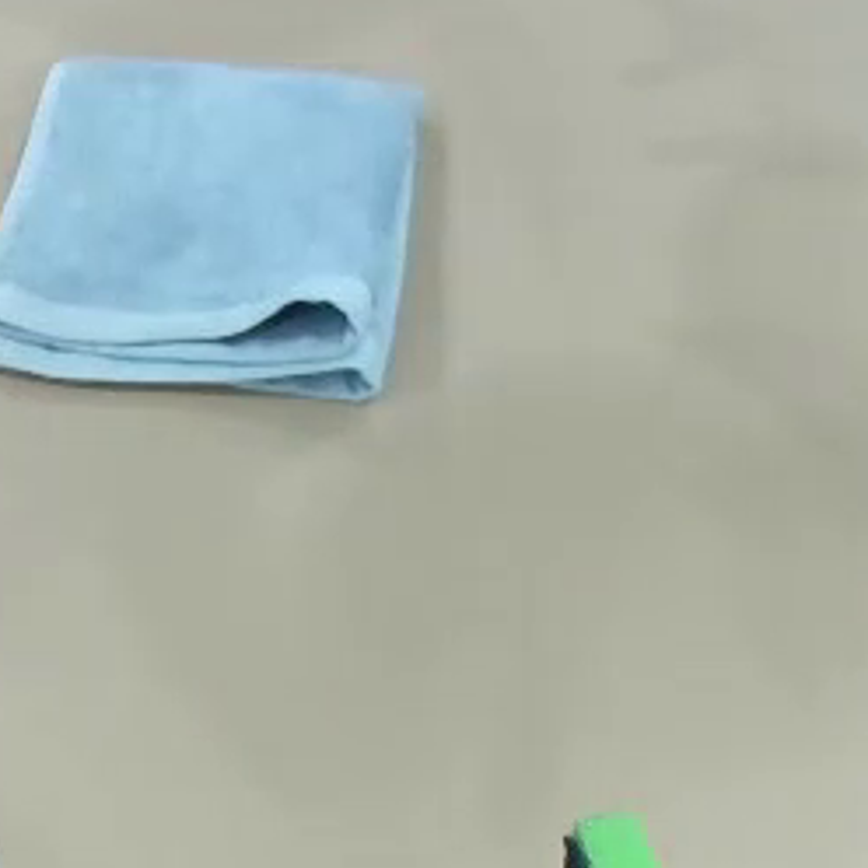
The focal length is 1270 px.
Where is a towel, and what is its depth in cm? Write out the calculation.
Pixel: (201, 229)
Endpoints: (3, 212), (405, 241)
Size in pixels = sqrt((405 - 3)^2 + (241 - 212)^2) = 403 px
True size ≈ 17.9 cm
Depth = focal length * true size / size in pixels = 1270 * 17.9 / 403 = 56.4 cm
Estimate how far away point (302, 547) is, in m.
0.460
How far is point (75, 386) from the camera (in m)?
0.501
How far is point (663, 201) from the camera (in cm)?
54.5
